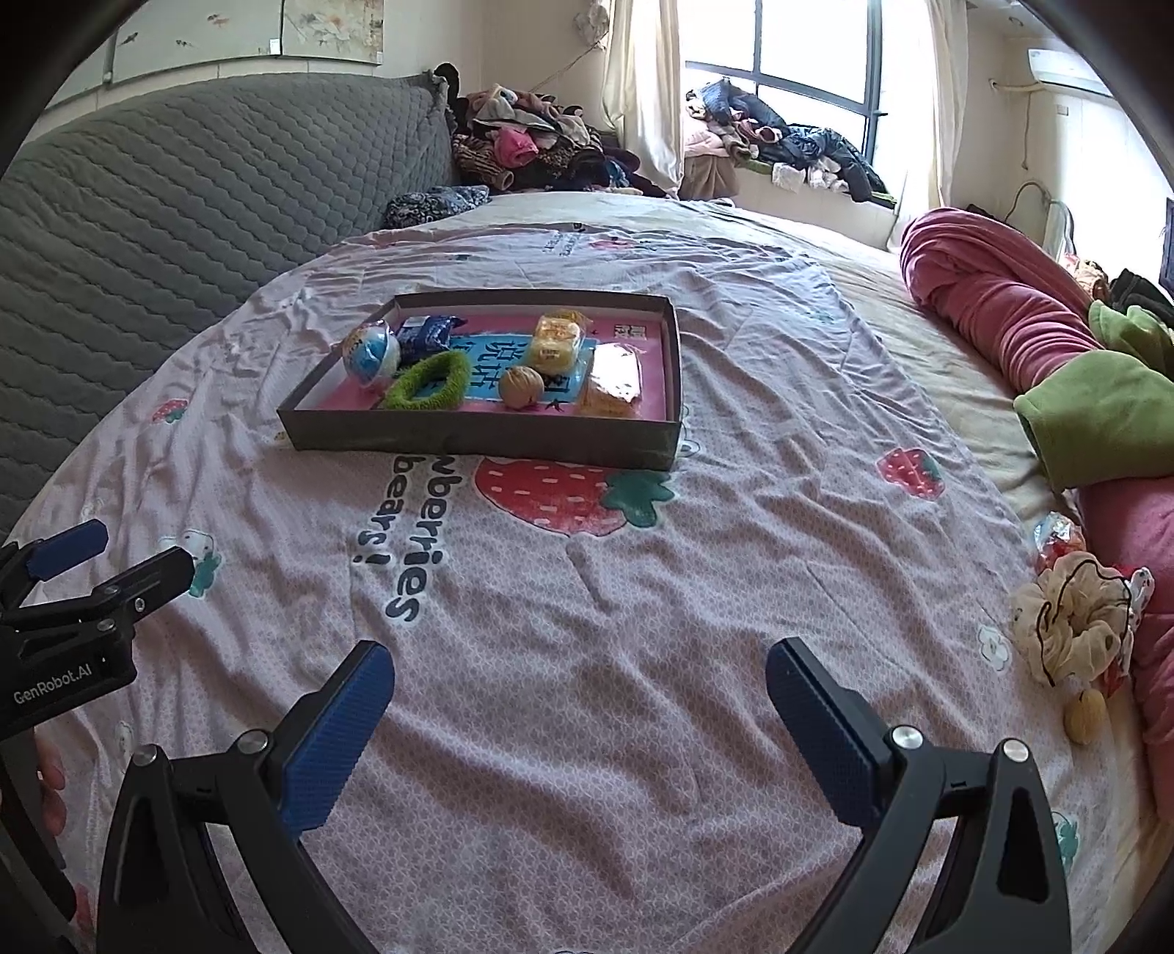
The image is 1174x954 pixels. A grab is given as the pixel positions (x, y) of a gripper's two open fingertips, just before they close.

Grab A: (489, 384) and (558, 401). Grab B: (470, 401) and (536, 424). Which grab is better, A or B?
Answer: A

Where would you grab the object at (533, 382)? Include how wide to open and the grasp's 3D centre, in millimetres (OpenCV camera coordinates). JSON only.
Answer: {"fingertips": [[483, 406], [559, 385]], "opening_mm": 61, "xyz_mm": [-45, -87, 321]}

